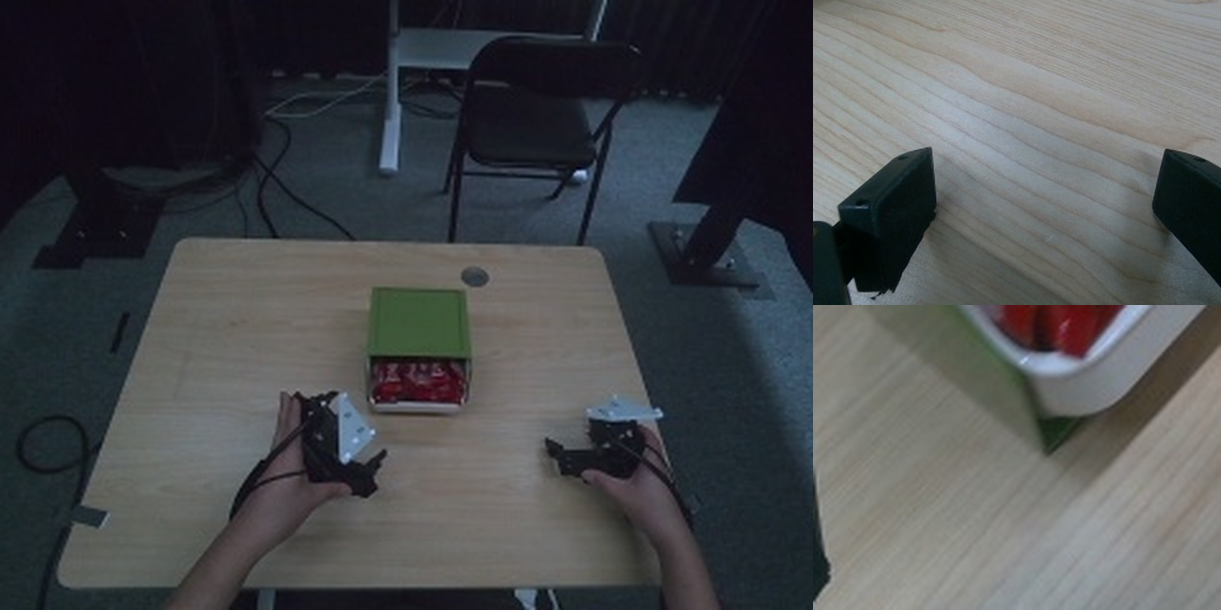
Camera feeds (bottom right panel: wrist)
### Tell me the distance from the viewpoint to the point at (1096, 361). I need it in cm.
13.8 centimetres

### From the point at (1093, 321), how far is the point at (958, 414)? I need it in cm.
9.7 centimetres

### Identify the one closer to the camera: the point at (1104, 573) or the point at (882, 458).
The point at (1104, 573)

### What depth does the camera see the point at (1093, 321) at? I need it in cm.
14.3 centimetres

### How far off is the point at (1104, 573) from the point at (1210, 364)? I need it in cm.
7.4 centimetres

### Please report the distance between the lens and the point at (958, 414). I need it in cm.
23.0 centimetres

### How far is the point at (1181, 461) from where the picture was taken? I need it in cm.
18.4 centimetres

### What's the depth of the point at (1210, 364) in this frame? I need it in cm.
19.7 centimetres

